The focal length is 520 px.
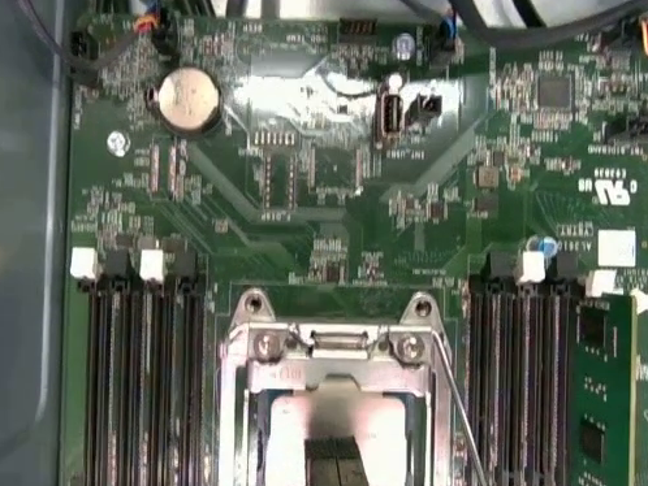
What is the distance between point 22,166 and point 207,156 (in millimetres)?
55

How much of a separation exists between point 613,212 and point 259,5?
14.4 cm

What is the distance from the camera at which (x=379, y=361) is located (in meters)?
0.165

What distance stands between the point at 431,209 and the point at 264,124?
2.46 inches

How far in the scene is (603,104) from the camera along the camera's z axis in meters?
0.179

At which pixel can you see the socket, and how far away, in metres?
[338,367], 0.164 metres

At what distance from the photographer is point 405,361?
0.166 m

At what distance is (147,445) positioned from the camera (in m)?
0.164

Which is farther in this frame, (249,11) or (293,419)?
(249,11)

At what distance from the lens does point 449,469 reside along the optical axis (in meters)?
0.170

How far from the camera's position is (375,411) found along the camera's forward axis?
0.534 feet

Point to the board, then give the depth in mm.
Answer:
(320, 203), 172 mm

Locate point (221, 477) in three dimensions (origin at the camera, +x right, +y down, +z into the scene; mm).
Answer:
(-33, 76, 165)

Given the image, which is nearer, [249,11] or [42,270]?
[42,270]

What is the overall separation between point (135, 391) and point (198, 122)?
0.089 meters

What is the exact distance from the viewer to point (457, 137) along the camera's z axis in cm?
17.6

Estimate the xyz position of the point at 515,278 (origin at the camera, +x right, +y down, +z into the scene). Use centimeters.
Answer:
(5.9, 1.1, 16.2)

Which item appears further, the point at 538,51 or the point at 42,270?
the point at 538,51

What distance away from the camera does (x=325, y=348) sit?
164 millimetres
